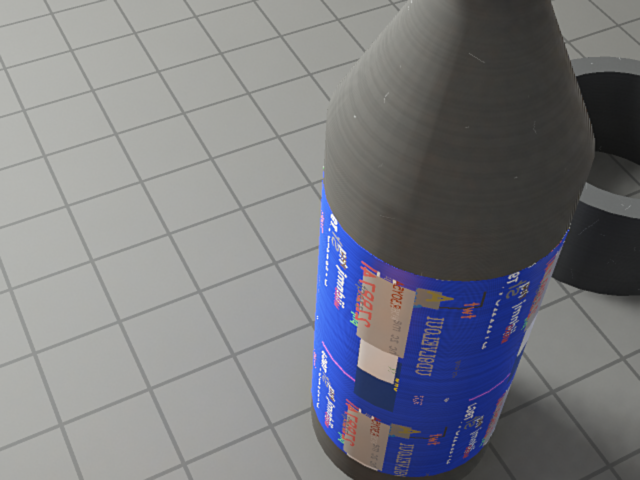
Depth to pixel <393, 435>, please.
Estimated at 29.1 cm.
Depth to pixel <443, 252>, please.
Estimated at 22.0 cm.
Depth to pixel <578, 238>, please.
Estimated at 36.4 cm.
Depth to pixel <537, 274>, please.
Estimated at 23.8 cm.
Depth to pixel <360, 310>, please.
Estimated at 25.2 cm.
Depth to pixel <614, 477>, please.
Estimated at 33.0 cm.
